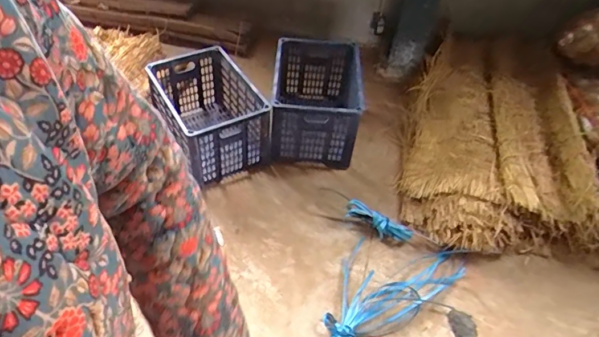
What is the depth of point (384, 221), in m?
1.623
